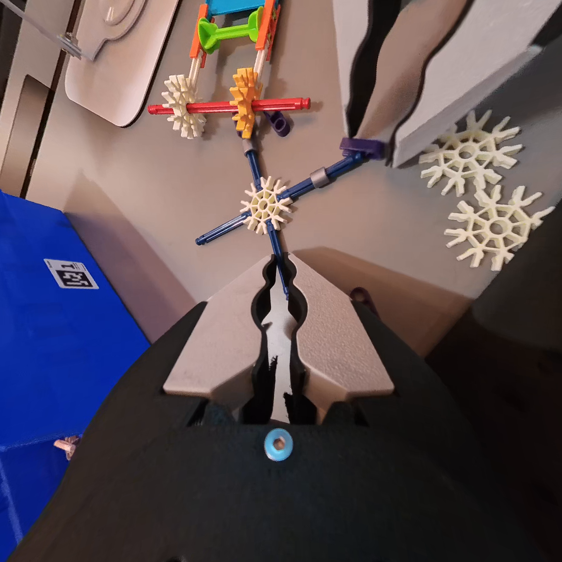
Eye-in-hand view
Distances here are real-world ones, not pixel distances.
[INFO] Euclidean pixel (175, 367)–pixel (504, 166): 0.160 meters
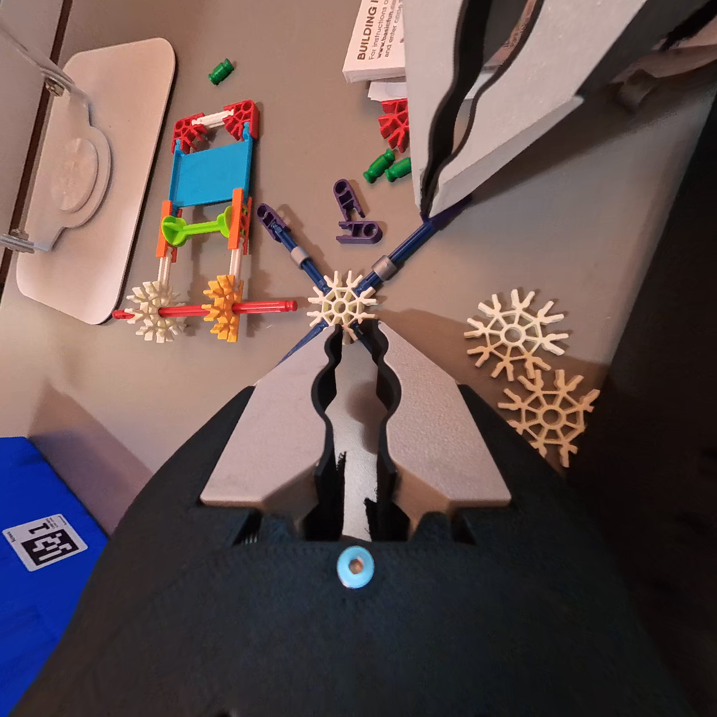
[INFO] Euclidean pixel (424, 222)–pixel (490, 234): 0.031 meters
